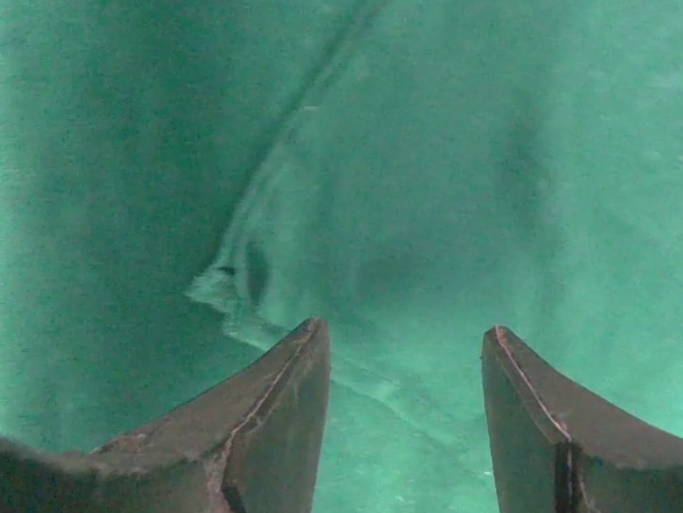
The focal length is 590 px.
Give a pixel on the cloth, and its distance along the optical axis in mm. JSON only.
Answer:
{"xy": [663, 137], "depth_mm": 149}

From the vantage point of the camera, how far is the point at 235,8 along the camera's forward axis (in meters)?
0.144

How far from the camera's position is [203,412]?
0.297 feet

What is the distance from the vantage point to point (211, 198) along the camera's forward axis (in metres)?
0.146

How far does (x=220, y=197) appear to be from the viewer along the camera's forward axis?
0.481 ft

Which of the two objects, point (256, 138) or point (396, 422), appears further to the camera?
point (396, 422)

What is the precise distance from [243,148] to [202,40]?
2.6cm

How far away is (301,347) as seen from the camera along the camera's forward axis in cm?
12.2

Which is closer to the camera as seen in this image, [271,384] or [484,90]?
[271,384]

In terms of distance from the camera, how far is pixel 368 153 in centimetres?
15.9

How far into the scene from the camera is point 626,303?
167 millimetres

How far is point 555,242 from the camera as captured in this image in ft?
0.533

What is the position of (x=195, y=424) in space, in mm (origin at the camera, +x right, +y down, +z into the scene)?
(-20, 24, 85)

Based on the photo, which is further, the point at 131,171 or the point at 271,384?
the point at 131,171

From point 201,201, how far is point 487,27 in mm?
82

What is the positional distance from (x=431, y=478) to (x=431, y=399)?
0.105 feet

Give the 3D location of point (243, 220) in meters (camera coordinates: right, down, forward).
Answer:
(-0.024, -0.009, 0.152)

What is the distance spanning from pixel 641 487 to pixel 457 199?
4.82 inches
